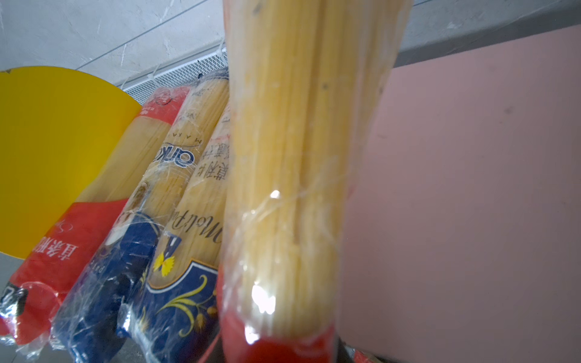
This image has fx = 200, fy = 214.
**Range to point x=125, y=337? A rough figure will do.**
0.14 m.

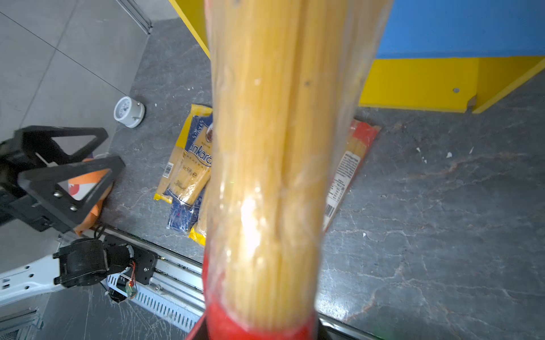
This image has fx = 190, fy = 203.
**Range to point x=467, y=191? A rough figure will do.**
0.33 m.

